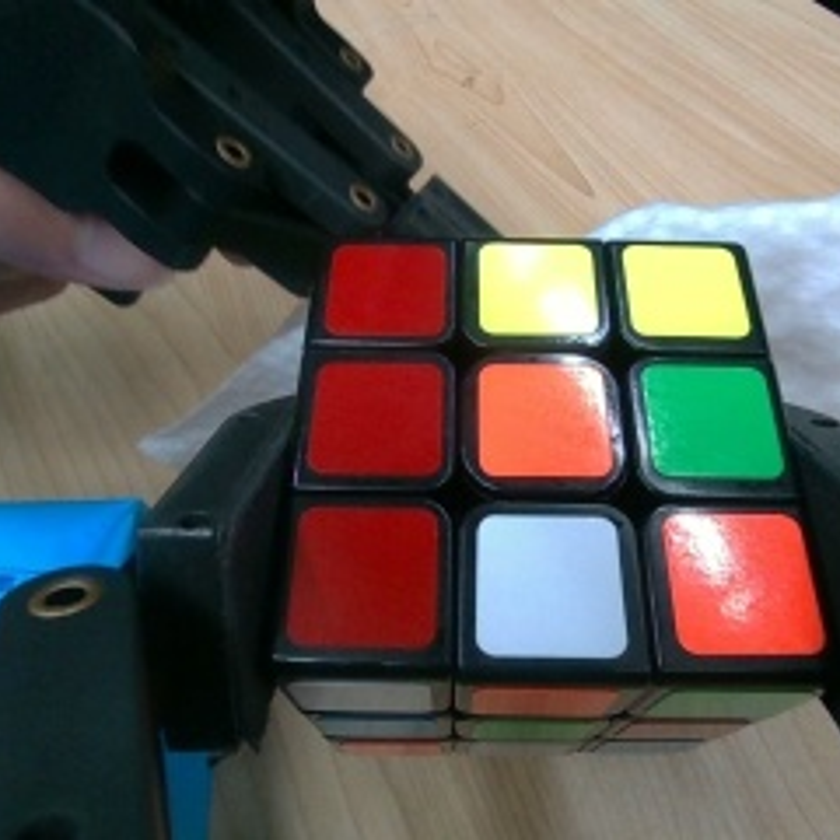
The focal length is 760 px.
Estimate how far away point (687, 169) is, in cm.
29.6
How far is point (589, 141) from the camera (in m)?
0.307
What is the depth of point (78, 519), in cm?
12.5
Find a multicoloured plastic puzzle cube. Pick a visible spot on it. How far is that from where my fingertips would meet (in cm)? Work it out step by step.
Where the fingertips would meet: at (509, 478), depth ~ 11.2 cm
Multicoloured plastic puzzle cube: at (551, 600), depth ~ 6.7 cm
Forward = object depth - fingertip depth = 6.7 - 11.2 = -4.5 cm
Right of the fingertips ~ 0.0 cm
Down from the fingertips ~ 0.7 cm
Total distance = sqrt(forward**2 + right**2 + down**2) = sqrt((-4.5)**2 + 0.0**2 + 0.7**2) = 4.6 cm
